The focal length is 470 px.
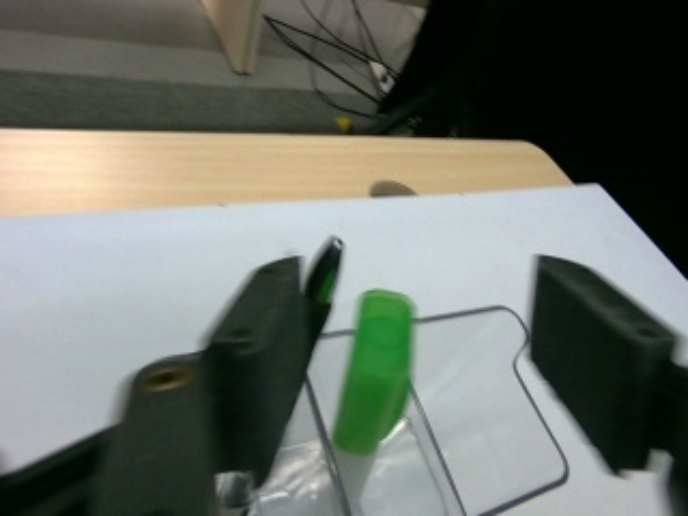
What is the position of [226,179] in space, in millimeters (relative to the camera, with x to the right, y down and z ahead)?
(-86, -58, 352)

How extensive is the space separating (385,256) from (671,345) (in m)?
0.25

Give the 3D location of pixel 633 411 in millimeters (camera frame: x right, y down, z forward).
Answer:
(47, 25, 71)

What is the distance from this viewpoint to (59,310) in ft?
0.75

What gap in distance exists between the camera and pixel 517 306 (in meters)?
0.32

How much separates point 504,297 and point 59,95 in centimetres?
144.5

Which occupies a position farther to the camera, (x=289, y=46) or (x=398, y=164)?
(x=289, y=46)

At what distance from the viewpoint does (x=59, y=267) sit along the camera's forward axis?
24.4 centimetres

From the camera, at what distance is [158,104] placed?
4.762 feet

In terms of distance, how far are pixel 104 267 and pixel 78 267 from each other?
1.1 cm

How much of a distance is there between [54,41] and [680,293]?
5.781 feet

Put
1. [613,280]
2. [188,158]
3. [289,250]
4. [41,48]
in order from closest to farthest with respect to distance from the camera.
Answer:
1. [289,250]
2. [188,158]
3. [613,280]
4. [41,48]

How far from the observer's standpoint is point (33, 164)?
1.010 ft

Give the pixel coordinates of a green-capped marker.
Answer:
(377, 364)

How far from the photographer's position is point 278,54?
1.86 meters

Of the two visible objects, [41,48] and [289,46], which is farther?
[289,46]

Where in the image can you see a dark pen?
(323,269)

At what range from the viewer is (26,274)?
0.24m

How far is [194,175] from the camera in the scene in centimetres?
34.4
